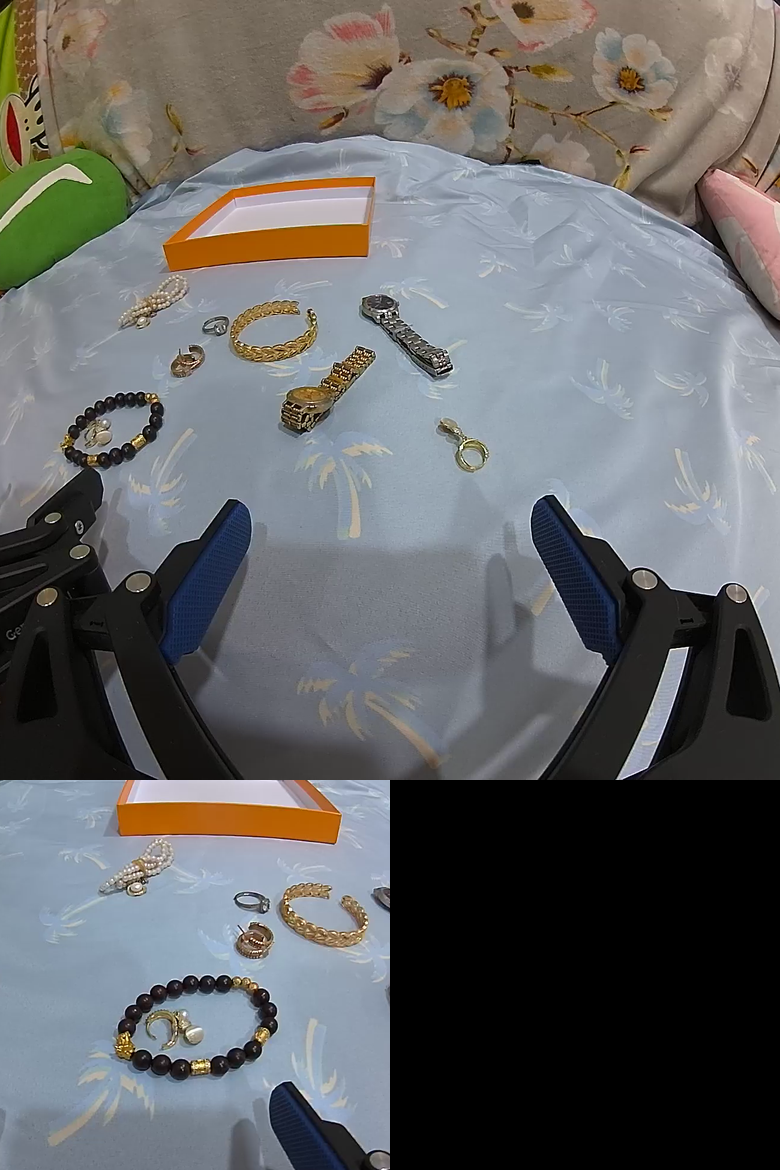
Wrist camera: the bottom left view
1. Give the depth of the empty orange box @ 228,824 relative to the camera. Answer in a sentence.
As far as I can tell, the empty orange box @ 228,824 is 29.7 cm from the camera.
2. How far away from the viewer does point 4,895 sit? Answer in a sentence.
In camera coordinates, point 4,895 has a depth of 23.3 cm.
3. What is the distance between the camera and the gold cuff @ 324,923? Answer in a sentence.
The gold cuff @ 324,923 sits 21.9 cm from the camera.
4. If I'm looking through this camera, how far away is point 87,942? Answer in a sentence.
Relative to the camera, point 87,942 sits at a depth of 19.7 cm.
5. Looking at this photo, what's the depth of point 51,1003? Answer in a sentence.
The scene depth at point 51,1003 is 16.4 cm.
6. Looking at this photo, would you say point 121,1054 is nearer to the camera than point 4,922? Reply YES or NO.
YES
